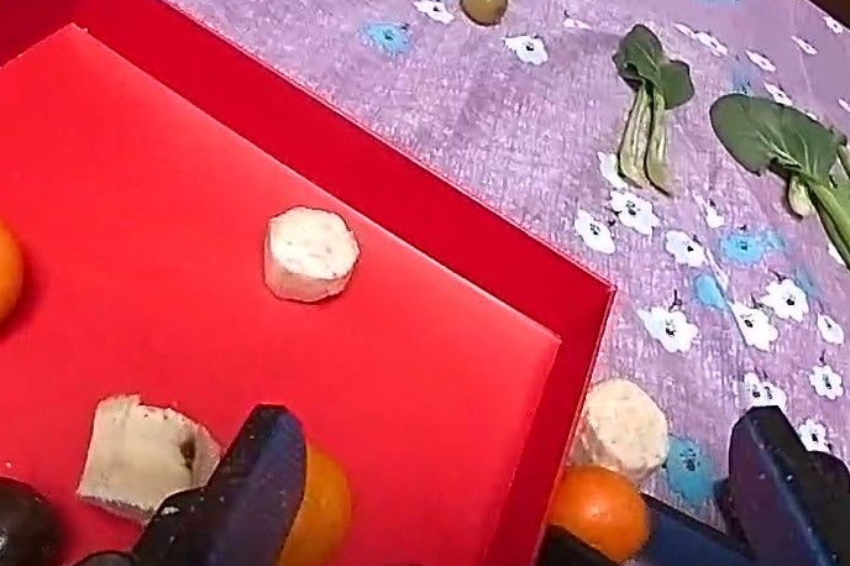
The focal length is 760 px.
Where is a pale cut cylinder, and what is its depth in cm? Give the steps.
Pixel: (311, 250)
Edge pixels: (311, 209), (311, 302)
Size in pixels = 302 - 209 = 93 px
Actual size ≈ 2.9 cm
Distance = focal length * actual size / size in pixels = 760 * 2.9 / 93 = 23.7 cm
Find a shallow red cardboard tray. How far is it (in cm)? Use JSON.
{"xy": [72, 105], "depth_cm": 22.8}
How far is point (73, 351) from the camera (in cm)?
17.8
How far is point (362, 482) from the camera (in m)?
0.198
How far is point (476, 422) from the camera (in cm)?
23.1
